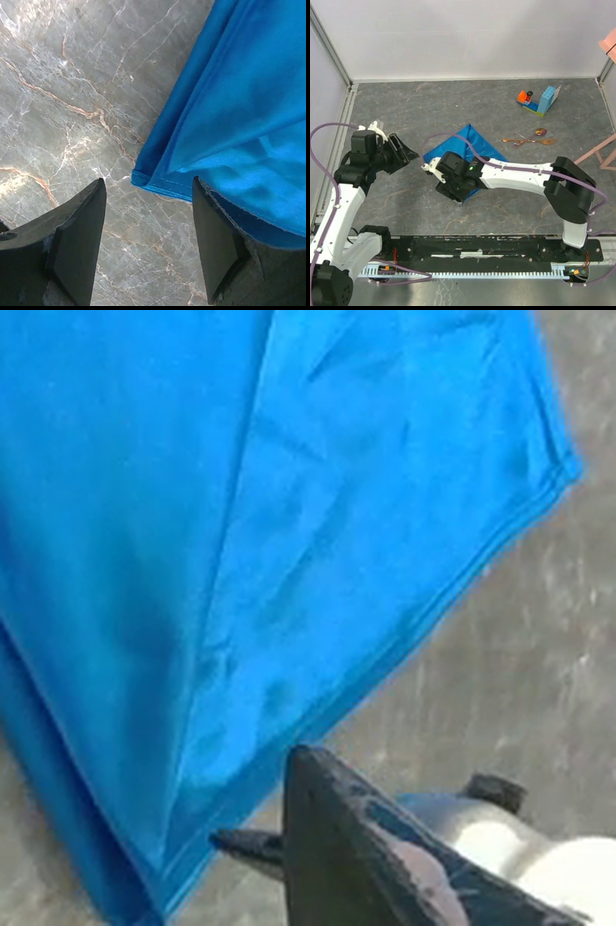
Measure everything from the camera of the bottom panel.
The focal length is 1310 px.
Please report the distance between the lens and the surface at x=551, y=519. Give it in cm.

It's roughly 49.8 cm from the lens.

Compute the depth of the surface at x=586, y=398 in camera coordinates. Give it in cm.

The depth is 50.2 cm.

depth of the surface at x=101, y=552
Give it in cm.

That's 33.4 cm.

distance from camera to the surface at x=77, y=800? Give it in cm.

That's 33.8 cm.

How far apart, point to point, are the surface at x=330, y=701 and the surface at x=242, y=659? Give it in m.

Roughly 0.041 m.

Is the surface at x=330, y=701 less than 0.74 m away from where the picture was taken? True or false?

True.

